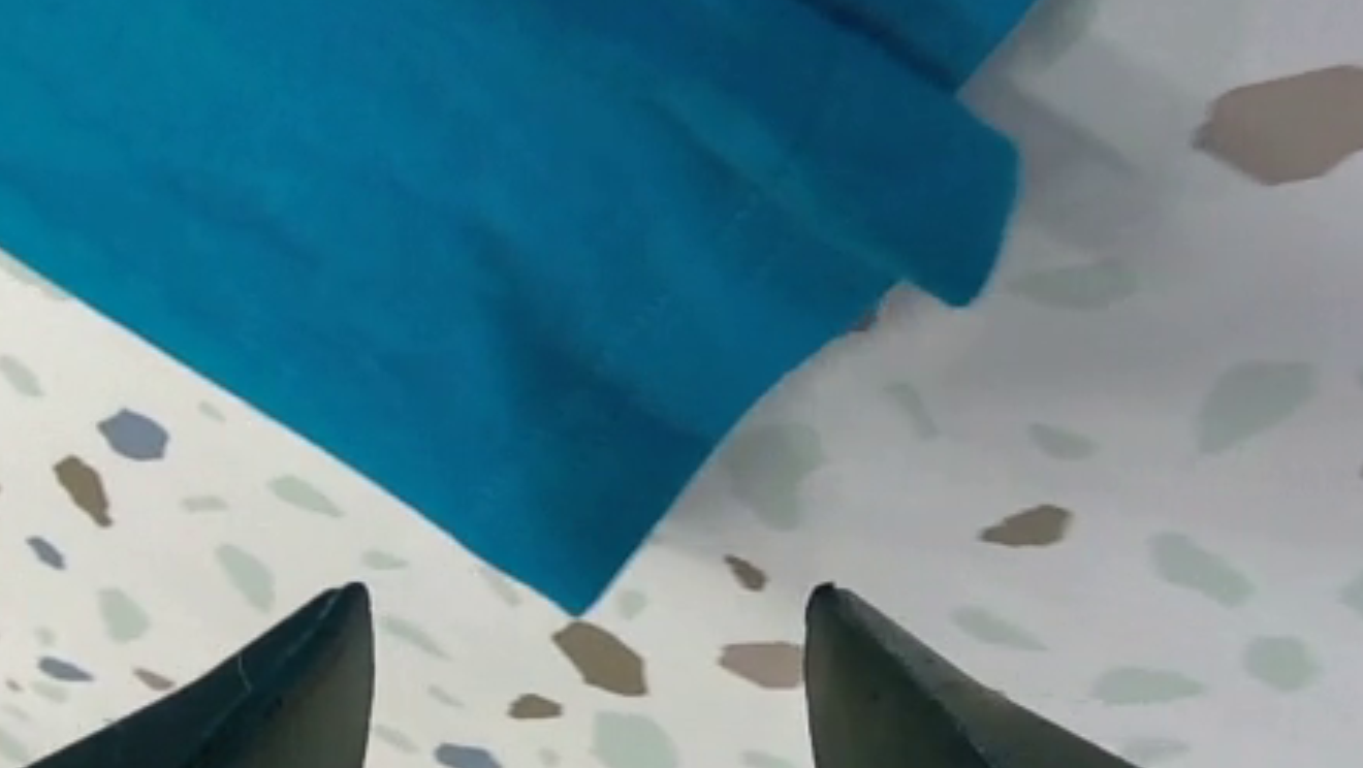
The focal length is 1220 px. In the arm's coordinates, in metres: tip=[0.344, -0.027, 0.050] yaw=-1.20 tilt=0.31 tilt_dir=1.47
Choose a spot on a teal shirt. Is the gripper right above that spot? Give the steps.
Teal shirt: pixel (360, 75)
Spot straight below the gripper: (659, 423)
Gap right in the picture ≈ -0.041 m
Gap up in the picture ≈ 0.047 m
Picture right, in the arm's axes = (cos(yaw), sin(yaw)) = (cos(-1.20), sin(-1.20)) = (0.362, -0.932)
Picture up, in the arm's axes = (-sin(yaw), cos(yaw)) = (0.932, 0.362)
Move = gap right × picture right + gap up × picture up = -0.041 × (0.362, -0.932) + 0.047 × (0.932, 0.362) = (0.029, 0.055) m
Target = tip + move = (0.344, -0.027) + (0.029, 0.055) = (0.373, 0.028) m
Distance to move = √(0.029² + 0.055²) = 0.062 m
Lined up (within 0.02 m)? 0.062 ≥ 0.02, so no
